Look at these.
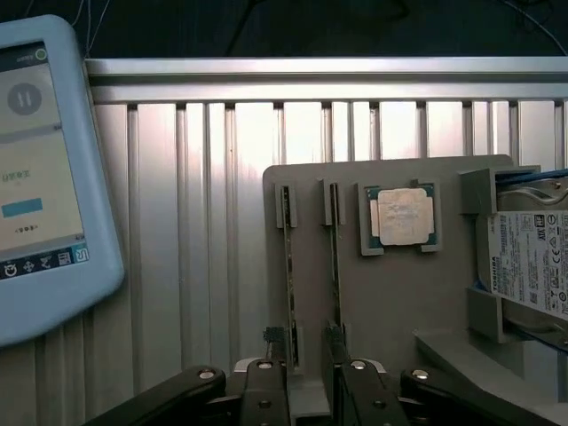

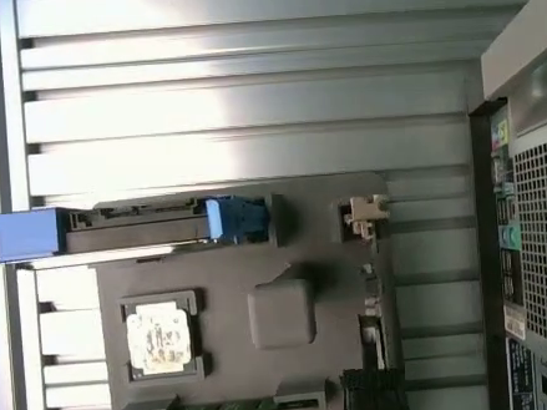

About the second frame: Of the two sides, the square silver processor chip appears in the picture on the left.
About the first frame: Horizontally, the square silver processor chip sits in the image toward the right.
